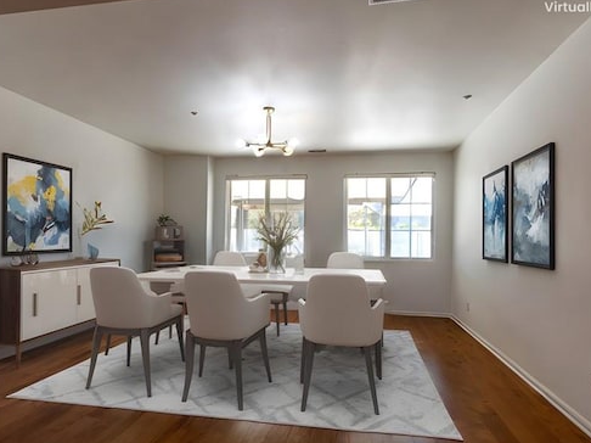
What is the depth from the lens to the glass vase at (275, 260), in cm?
337.7
